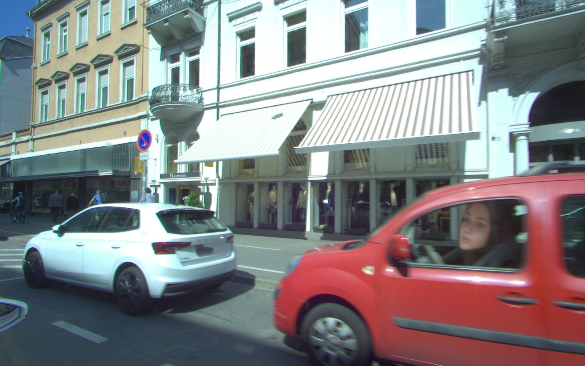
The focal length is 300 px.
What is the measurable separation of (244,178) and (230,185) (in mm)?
877

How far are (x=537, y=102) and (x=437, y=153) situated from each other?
2.83 meters

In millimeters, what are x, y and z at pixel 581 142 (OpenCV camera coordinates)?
(7618, -1158, 7892)

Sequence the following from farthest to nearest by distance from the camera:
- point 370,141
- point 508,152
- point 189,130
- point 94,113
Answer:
point 94,113 → point 189,130 → point 508,152 → point 370,141

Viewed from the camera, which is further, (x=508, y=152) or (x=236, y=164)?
(x=236, y=164)

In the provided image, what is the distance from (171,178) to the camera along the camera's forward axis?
14.6 metres

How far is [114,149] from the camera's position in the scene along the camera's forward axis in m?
17.0

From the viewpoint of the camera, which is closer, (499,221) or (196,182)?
(499,221)

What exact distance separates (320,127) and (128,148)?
1210cm

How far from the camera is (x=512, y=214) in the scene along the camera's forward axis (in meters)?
3.42

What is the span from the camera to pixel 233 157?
961 centimetres

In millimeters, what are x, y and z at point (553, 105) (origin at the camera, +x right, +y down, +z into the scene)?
(7178, -2211, 8230)

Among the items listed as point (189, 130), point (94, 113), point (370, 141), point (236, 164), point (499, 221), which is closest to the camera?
point (499, 221)

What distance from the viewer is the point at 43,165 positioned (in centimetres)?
2116

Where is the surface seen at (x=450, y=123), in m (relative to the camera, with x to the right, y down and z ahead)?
(3.65, -1.44, 6.94)

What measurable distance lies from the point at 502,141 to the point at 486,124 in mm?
648

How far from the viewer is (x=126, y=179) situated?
17.4 m

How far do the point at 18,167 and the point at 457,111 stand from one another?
2976 centimetres

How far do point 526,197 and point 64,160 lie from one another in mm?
24528

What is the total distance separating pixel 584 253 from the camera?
317cm

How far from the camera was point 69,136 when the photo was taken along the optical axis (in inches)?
788

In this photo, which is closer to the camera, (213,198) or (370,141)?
(370,141)

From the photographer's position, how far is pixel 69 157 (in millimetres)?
19353
